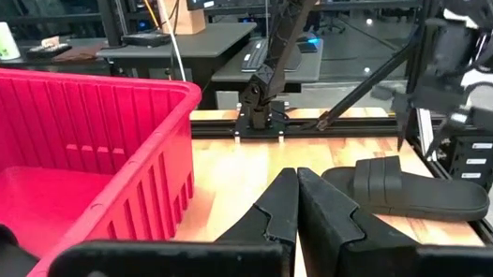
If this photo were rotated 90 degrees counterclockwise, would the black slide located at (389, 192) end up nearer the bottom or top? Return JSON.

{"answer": "top"}

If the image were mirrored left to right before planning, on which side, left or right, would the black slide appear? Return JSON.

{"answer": "left"}

